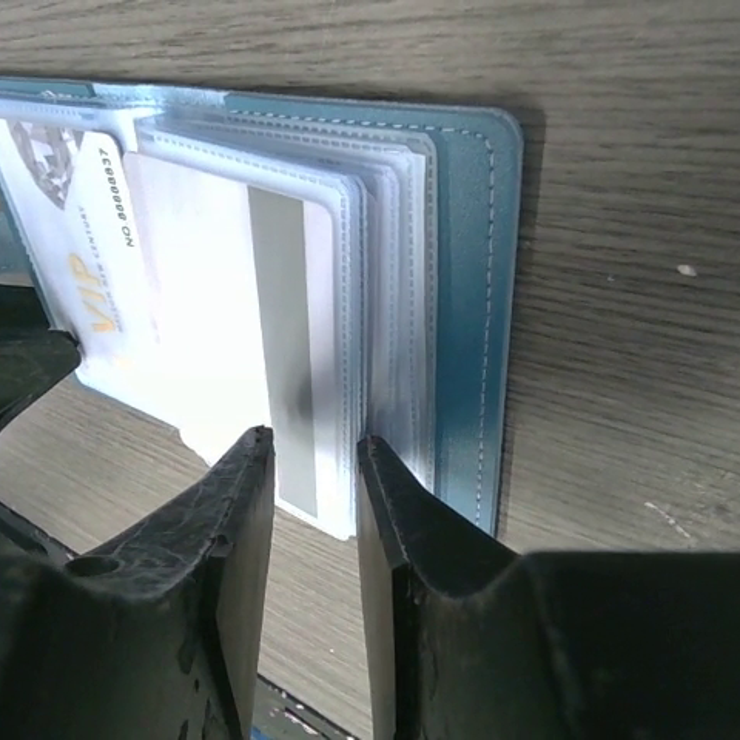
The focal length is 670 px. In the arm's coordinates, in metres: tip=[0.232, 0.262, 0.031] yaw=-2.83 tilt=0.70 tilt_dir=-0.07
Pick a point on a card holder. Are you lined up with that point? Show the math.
Card holder: pixel (424, 161)
Spot straight below the gripper: (321, 439)
Offset right in the picture ≈ 0.015 m
Offset up in the picture ≈ 0.064 m
Picture right, in the arm's axes = (cos(yaw), sin(yaw)) = (cos(-2.83), sin(-2.83)) = (-0.952, -0.307)
Picture up, in the arm's axes = (-sin(yaw), cos(yaw)) = (0.307, -0.952)
Move = offset right × picture right + offset up × picture up = 0.015 × (-0.952, -0.307) + 0.064 × (0.307, -0.952) = (0.005, -0.066) m
Target = tip + move = (0.232, 0.262) + (0.005, -0.066) = (0.237, 0.196) m
Distance to move = √(0.005² + (-0.066)²) = 0.066 m
Lined up (within 0.02 m)? 0.066 ≥ 0.02, so no
